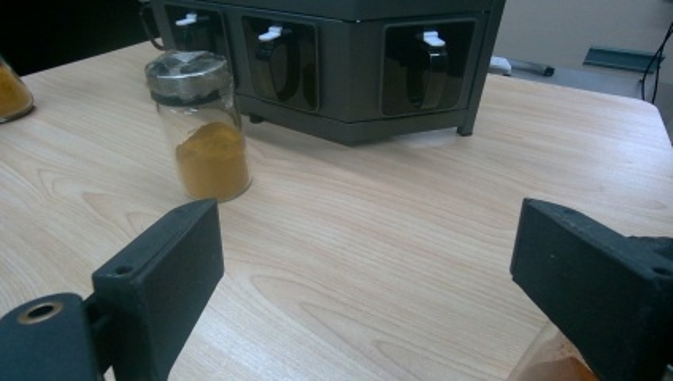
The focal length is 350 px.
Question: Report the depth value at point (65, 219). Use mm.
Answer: approx. 271 mm

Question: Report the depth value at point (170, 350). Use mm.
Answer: approx. 71 mm

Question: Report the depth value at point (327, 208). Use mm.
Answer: approx. 283 mm

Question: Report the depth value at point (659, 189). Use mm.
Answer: approx. 301 mm

